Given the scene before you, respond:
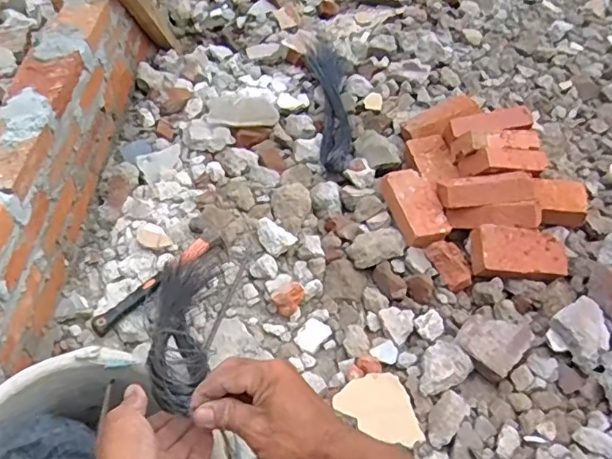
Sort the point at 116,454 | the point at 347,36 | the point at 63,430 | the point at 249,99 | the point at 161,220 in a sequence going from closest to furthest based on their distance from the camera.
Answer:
the point at 116,454, the point at 63,430, the point at 161,220, the point at 249,99, the point at 347,36

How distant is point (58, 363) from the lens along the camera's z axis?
0.588m

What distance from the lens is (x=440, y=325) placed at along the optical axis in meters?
0.872

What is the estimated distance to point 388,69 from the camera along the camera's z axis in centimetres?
138.8

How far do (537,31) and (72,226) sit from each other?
4.511ft

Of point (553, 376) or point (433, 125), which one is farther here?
point (433, 125)

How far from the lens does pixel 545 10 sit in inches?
67.84

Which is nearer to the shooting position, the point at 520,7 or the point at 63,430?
the point at 63,430

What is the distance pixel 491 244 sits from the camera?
91.9 cm

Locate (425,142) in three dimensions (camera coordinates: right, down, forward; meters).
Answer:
(0.257, -0.185, 1.161)

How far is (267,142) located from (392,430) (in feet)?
2.270

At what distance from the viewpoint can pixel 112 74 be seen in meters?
1.143

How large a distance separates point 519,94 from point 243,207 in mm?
796

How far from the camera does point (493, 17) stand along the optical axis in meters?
1.638

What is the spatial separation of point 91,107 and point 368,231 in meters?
0.566

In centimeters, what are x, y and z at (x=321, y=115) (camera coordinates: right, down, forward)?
(3.7, -27.6, 131.5)

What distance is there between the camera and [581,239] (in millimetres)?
1053

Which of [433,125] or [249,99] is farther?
[249,99]

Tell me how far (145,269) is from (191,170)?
28.1 centimetres

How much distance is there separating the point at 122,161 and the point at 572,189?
902 millimetres

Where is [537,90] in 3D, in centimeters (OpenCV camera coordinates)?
(59.1, -35.5, 138.2)

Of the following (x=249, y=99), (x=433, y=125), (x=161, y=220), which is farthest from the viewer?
(x=249, y=99)

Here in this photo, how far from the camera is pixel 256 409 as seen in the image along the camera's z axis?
0.414 m
